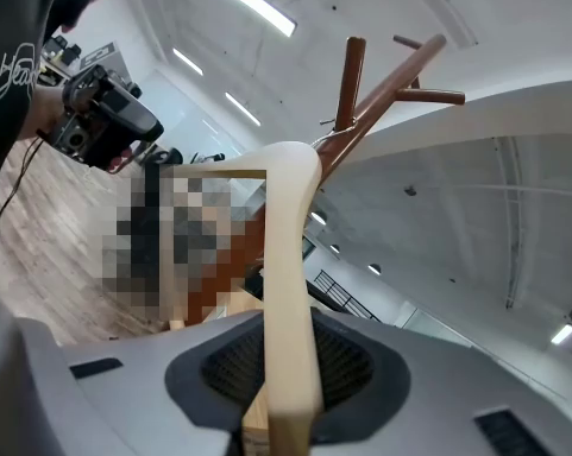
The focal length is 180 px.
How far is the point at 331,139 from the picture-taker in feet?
0.563

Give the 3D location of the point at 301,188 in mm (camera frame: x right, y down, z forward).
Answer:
(11, -28, 125)

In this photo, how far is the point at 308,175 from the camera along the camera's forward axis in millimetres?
130

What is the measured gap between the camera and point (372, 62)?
165.5 centimetres

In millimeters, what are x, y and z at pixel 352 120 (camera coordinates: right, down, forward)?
(69, -113, 164)

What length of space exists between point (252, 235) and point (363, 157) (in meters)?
1.621

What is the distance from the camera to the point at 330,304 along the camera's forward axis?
1.516m

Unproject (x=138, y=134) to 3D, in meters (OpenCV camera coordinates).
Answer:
(-0.158, -0.097, 0.148)

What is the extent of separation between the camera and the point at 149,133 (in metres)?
0.150

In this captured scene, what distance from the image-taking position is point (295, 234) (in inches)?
4.45

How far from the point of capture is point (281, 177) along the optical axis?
5.18 inches

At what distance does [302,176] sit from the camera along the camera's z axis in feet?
0.425

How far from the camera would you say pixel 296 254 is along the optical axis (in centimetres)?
10.9
